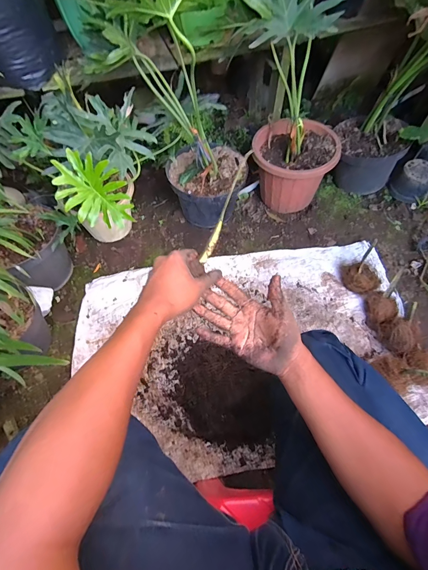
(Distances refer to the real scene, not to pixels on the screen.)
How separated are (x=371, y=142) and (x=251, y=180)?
0.480 m

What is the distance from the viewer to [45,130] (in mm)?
683

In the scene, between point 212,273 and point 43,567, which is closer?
point 43,567

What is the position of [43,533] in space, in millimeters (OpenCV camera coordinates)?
(-117, 170, 205)

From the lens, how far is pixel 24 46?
806mm

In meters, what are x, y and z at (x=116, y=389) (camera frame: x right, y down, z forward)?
(-0.091, 0.097, 0.280)

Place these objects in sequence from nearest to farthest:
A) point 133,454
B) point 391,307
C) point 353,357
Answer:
point 133,454 → point 353,357 → point 391,307

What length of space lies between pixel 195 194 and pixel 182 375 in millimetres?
555

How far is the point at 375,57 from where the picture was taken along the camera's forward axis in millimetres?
1386

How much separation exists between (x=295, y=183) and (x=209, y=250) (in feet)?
2.253

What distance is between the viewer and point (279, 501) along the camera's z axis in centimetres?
46.3

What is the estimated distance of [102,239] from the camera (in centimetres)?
108.6

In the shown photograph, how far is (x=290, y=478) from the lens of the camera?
46.2cm

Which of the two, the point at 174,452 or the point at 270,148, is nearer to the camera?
the point at 174,452

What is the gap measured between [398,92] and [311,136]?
0.977 feet

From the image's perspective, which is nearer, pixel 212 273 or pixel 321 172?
pixel 212 273

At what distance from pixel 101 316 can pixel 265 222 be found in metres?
0.689

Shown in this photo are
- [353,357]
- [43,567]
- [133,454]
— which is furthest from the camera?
[353,357]

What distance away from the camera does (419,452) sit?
1.722 feet

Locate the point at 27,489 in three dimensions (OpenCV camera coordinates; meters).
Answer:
(-0.136, 0.149, 0.219)

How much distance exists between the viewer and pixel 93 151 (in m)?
0.731

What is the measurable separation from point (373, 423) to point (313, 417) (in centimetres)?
7.8

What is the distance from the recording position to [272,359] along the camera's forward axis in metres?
0.453
